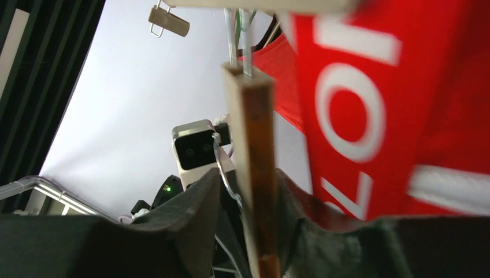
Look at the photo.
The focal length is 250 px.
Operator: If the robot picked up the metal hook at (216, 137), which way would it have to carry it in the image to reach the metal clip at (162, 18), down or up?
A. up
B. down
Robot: A.
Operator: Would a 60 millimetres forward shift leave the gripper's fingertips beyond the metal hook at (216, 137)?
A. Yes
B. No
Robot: B.
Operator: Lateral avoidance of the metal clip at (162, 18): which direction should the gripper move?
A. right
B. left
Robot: A.
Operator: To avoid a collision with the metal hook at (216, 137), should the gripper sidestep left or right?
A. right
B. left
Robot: A.
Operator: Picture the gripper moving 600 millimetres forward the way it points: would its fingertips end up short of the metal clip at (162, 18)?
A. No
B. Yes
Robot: A.
